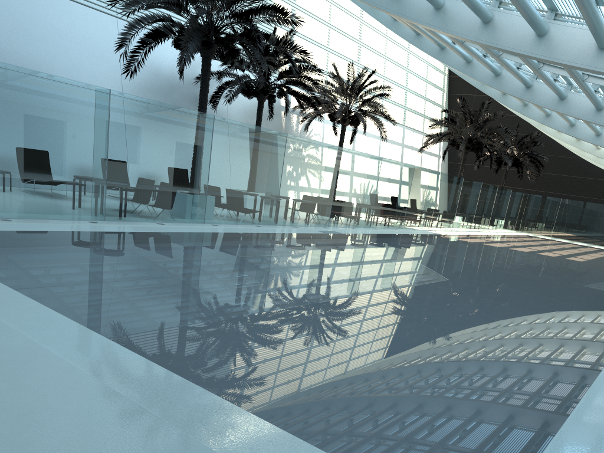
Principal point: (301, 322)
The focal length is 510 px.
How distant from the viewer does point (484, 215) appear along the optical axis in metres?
29.9

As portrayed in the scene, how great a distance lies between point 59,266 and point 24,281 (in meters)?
0.98

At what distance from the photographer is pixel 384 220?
20748 mm

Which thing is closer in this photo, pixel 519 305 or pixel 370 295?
pixel 370 295

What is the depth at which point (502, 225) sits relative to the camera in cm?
3323

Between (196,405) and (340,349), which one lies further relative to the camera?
(340,349)

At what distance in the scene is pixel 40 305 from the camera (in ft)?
16.7

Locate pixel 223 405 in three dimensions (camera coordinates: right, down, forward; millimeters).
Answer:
(-549, 581, 3586)

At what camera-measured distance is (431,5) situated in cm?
906

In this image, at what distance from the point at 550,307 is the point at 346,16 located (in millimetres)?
24933

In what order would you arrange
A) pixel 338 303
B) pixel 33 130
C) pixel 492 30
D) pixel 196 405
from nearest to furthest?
pixel 196 405 → pixel 338 303 → pixel 492 30 → pixel 33 130

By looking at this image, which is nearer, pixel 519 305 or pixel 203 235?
pixel 519 305

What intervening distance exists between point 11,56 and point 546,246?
78.9 feet

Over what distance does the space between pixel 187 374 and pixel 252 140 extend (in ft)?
36.6

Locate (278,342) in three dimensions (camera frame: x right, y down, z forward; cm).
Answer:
(-23, 21, 509)

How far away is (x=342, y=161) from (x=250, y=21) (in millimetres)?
6311

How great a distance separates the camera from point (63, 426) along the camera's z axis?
2.95 m

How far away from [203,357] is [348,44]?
28700 mm

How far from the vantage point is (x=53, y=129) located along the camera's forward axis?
31.9 feet

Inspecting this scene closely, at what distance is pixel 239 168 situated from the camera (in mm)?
13728

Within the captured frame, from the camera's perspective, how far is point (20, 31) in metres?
14.9

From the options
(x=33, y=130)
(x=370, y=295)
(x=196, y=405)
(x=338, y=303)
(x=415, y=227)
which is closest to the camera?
(x=196, y=405)

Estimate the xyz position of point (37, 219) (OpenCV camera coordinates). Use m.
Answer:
(-5.11, -1.98, 9.93)
